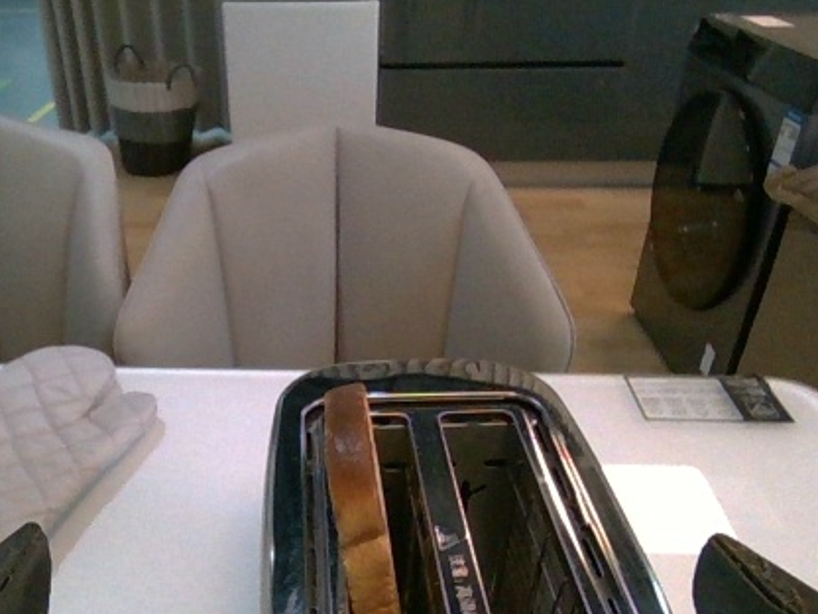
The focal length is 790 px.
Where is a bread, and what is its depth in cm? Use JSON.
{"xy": [352, 469], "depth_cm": 30.3}
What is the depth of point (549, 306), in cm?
83.5
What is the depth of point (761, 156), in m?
1.678
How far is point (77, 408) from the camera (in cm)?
67.9
